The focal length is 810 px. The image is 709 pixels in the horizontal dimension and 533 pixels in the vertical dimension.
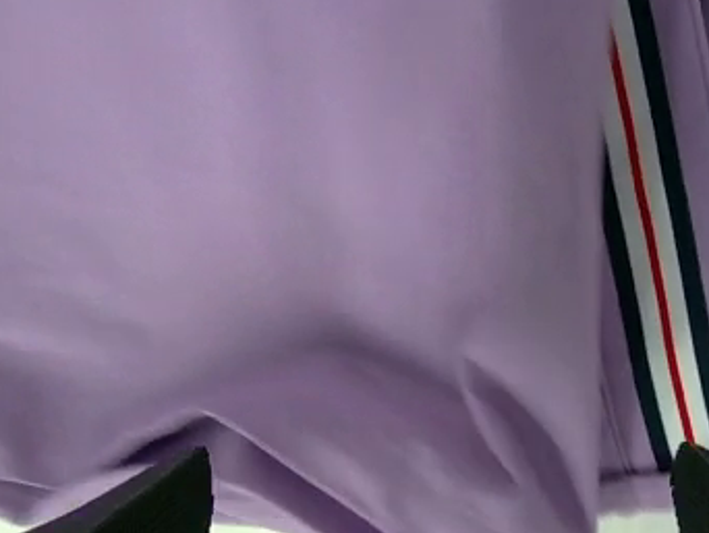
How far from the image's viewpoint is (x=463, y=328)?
0.217 meters

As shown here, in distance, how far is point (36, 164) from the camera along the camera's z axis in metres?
0.268

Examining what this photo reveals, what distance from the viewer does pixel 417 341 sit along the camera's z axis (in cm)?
22.5

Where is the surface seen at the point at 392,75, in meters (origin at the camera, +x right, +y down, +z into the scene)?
(0.010, -0.048, 0.211)

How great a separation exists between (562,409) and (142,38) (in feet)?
0.509

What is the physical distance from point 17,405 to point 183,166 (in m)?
0.112

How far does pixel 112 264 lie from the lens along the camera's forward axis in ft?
0.866

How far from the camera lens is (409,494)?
221 mm

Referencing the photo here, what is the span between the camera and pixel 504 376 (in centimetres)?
21.3

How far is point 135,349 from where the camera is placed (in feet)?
0.880

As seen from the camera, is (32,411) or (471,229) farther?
(32,411)

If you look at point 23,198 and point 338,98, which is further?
point 23,198

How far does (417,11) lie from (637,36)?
2.09 inches

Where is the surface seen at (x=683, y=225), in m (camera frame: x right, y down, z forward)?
(0.081, -0.010, 0.195)

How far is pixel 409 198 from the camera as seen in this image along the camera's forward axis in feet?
0.710

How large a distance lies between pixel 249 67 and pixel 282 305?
67mm

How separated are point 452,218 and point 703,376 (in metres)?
0.078

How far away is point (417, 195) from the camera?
21.5 centimetres

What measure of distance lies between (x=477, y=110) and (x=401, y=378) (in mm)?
77

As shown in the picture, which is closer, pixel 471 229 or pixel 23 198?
pixel 471 229

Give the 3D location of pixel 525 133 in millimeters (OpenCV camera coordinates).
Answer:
(42, -32, 200)
